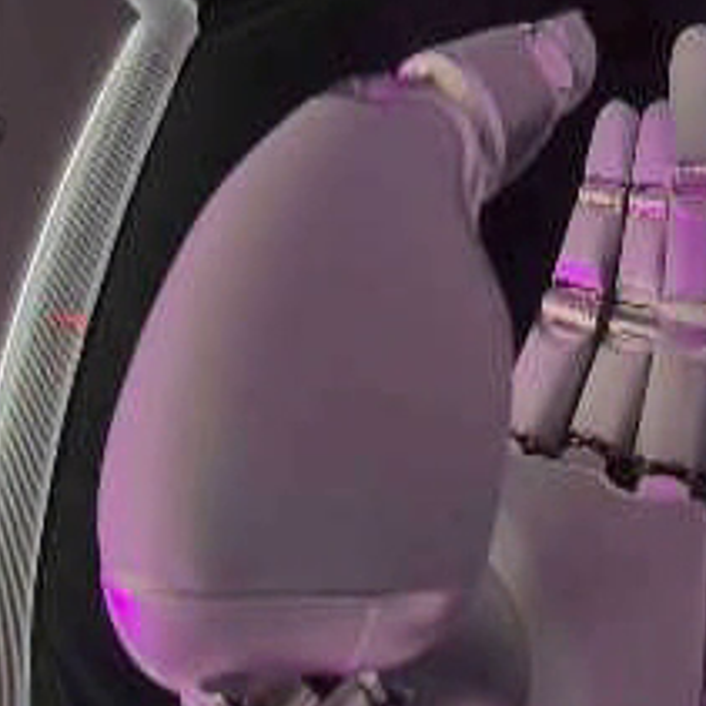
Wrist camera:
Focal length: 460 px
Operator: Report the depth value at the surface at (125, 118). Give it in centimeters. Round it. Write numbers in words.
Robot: One hundred sixty centimetres.
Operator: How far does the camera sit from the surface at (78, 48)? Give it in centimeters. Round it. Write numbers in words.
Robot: One hundred forty-four centimetres.
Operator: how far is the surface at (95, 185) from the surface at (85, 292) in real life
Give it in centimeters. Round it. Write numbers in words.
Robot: Thirty-three centimetres.
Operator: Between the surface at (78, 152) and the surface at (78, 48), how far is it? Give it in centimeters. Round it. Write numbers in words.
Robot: Thirty-one centimetres.
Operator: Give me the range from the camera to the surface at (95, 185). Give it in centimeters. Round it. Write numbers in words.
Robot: One hundred sixty-one centimetres.
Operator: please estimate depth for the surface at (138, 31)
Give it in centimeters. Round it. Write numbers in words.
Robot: One hundred fifty-four centimetres.
